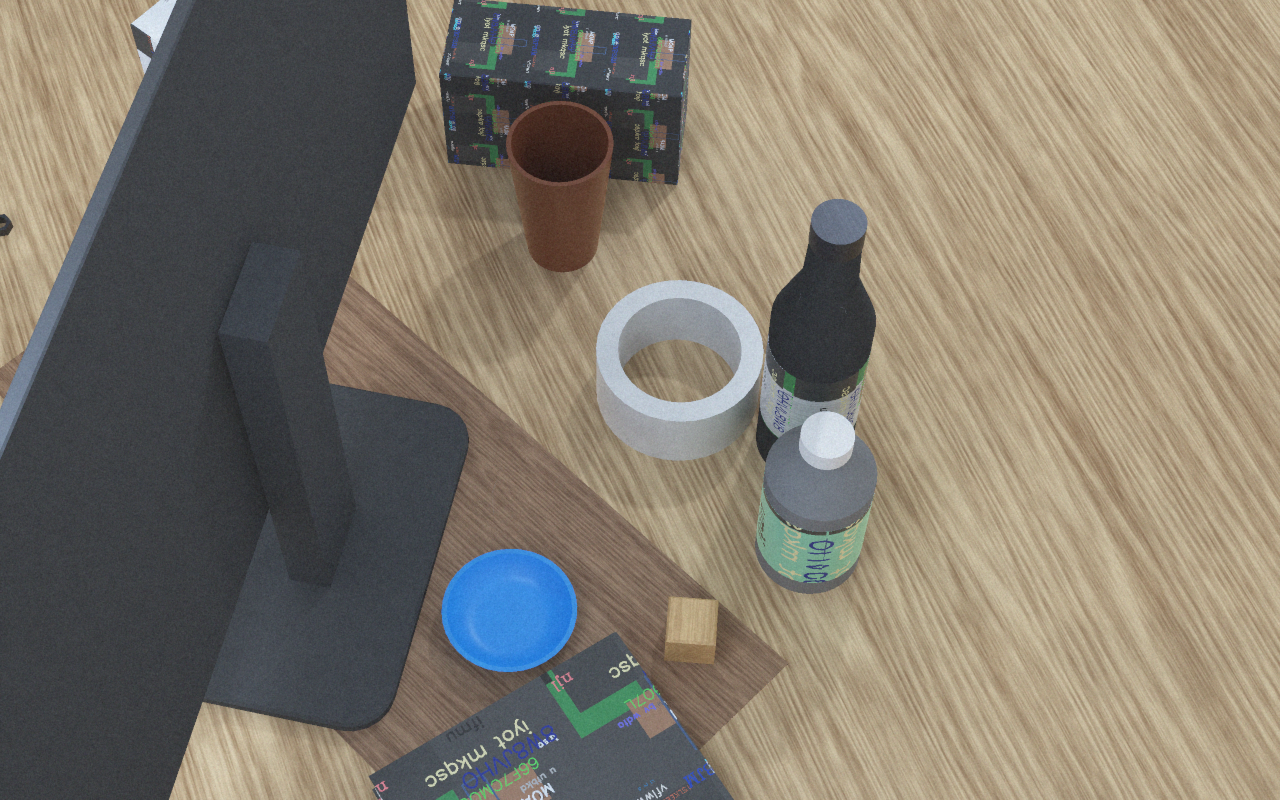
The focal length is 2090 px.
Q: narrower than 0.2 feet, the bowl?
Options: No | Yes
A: No
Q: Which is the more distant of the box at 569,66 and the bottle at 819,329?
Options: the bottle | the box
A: the box
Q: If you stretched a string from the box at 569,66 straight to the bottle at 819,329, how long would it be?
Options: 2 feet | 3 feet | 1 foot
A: 1 foot
